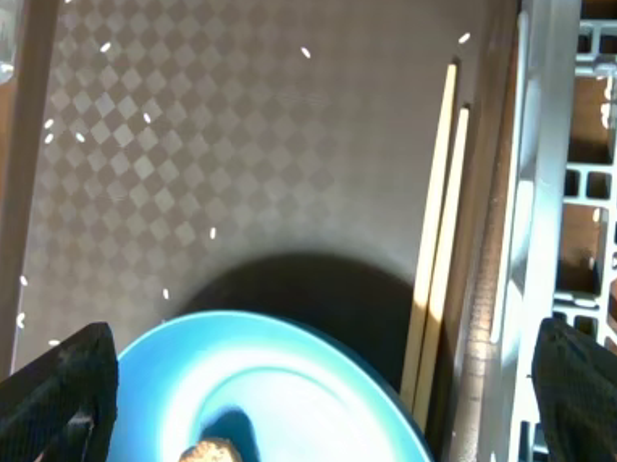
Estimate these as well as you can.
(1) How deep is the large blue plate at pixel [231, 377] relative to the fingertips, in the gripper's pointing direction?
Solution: Roughly 15.0 centimeters ahead of the tips.
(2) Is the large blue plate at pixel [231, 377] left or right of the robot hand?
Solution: Left.
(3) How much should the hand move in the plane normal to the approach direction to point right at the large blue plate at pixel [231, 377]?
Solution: You'd move 5.6 centimeters to the left and 15.7 centimeters down.
